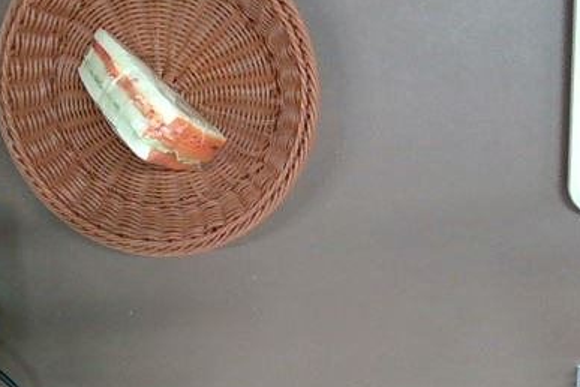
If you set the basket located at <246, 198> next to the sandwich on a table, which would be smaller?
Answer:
The sandwich
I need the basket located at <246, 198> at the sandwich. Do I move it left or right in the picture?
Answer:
Left
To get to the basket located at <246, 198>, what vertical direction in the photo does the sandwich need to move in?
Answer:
Down
